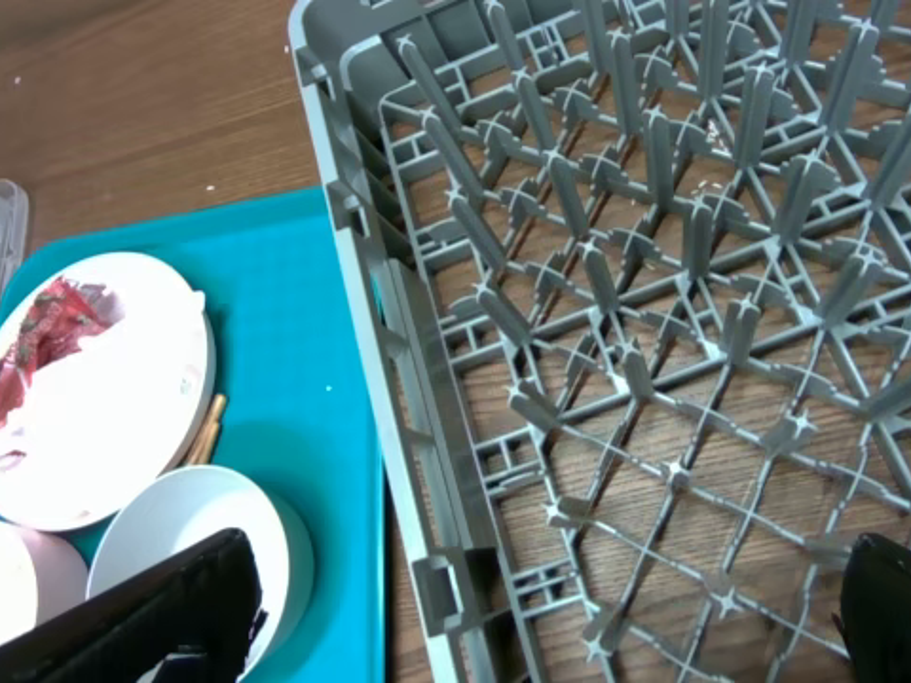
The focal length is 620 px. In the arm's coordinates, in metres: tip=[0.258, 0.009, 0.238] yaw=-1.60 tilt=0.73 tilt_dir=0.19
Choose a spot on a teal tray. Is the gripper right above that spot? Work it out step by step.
Teal tray: pixel (251, 253)
Spot straight below the gripper: (635, 533)
Offset right in the image ~ -0.262 m
Offset up in the image ~ 0.184 m
Image right, in the arm's axes = (cos(yaw), sin(yaw)) = (cos(-1.60), sin(-1.60)) = (-0.029, -1.000)
Image up, in the arm's axes = (-sin(yaw), cos(yaw)) = (1.000, -0.029)
Move = offset right * image right + offset up * image up = -0.262 * (-0.029, -1.000) + 0.184 * (1.000, -0.029) = (0.192, 0.257) m
Goal = tip + move = (0.258, 0.009) + (0.192, 0.257) = (0.450, 0.266) m
Distance to move = sqrt(0.192**2 + 0.257**2) = 0.321 m
Lined up (within 0.02 m)? 0.321 >= 0.02, so no
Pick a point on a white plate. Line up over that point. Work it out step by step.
White plate: pixel (116, 437)
Spot straight below the gripper: (635, 533)
Offset right in the image ~ -0.338 m
Offset up in the image ~ 0.055 m
Image right, in the arm's axes = (cos(yaw), sin(yaw)) = (cos(-1.60), sin(-1.60)) = (-0.029, -1.000)
Image up, in the arm's axes = (-sin(yaw), cos(yaw)) = (1.000, -0.029)
Move = offset right * image right + offset up * image up = -0.338 * (-0.029, -1.000) + 0.055 * (1.000, -0.029) = (0.065, 0.336) m
Goal = tip + move = (0.258, 0.009) + (0.065, 0.336) = (0.323, 0.345) m
Distance to move = sqrt(0.065**2 + 0.336**2) = 0.342 m
Already lined up (within 0.02 m)? 0.342 >= 0.02, so no
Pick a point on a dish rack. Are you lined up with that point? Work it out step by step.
Dish rack: pixel (748, 243)
Spot straight below the gripper: (635, 533)
Offset right in the image ~ 0.069 m
Offset up in the image ~ 0.161 m
Image right, in the arm's axes = (cos(yaw), sin(yaw)) = (cos(-1.60), sin(-1.60)) = (-0.029, -1.000)
Image up, in the arm's axes = (-sin(yaw), cos(yaw)) = (1.000, -0.029)
Move = offset right * image right + offset up * image up = 0.069 * (-0.029, -1.000) + 0.161 * (1.000, -0.029) = (0.159, -0.074) m
Goal = tip + move = (0.258, 0.009) + (0.159, -0.074) = (0.417, -0.065) m
Distance to move = sqrt(0.159**2 + (-0.074)**2) = 0.175 m
Lined up (within 0.02 m)? 0.175 >= 0.02, so no
